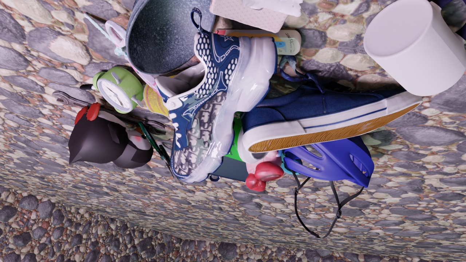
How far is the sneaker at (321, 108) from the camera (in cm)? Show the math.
Edge pixels: (243, 130), (422, 99)
Actual span across the view ~ 29.0 cm
Apparent span = sqrt((422 - 243)**2 + (130 - 99)**2) = 182 px
Focal length ~ 330 px
Depth = focal length * actual span / apparent span = 330 * 29.0 / 182 = 52.6 cm
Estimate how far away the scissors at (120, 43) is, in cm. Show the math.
Edge pixels: (84, 13), (158, 93)
Actual span across the view ~ 16.2 cm
Apparent span = sqrt((158 - 84)**2 + (93 - 13)**2) = 109 px
Depth = focal length * actual span / apparent span = 330 * 16.2 / 109 = 49.0 cm
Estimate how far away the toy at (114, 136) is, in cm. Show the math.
Edge pixels: (68, 149), (153, 149)
Actual span across the view ~ 19.9 cm
Apparent span = 153 - 68 = 85 px
Depth = focal length * actual span / apparent span = 330 * 19.9 / 85 = 77.3 cm
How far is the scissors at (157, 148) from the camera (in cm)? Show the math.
Edge pixels: (138, 121), (182, 183)
Actual span across the view ~ 19.5 cm
Apparent span = sqrt((182 - 138)**2 + (183 - 121)**2) = 76 px
Depth = focal length * actual span / apparent span = 330 * 19.5 / 76 = 84.7 cm
